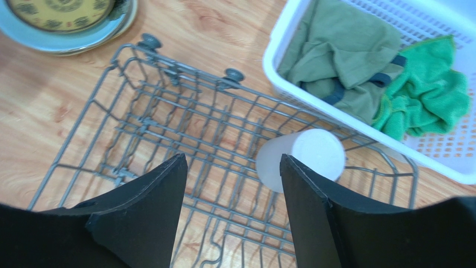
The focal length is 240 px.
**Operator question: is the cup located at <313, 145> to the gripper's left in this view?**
no

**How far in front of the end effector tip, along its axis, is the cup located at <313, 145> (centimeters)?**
7.1

